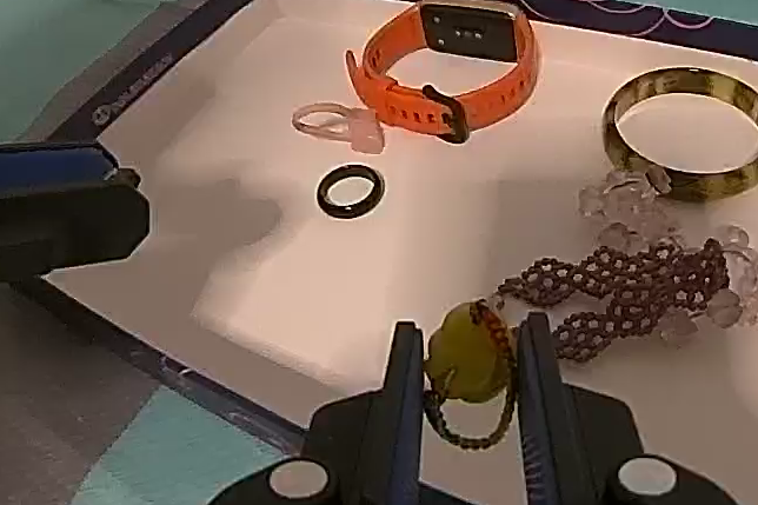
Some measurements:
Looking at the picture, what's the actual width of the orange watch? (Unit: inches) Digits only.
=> 2.7
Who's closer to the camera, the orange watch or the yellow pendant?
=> yellow pendant
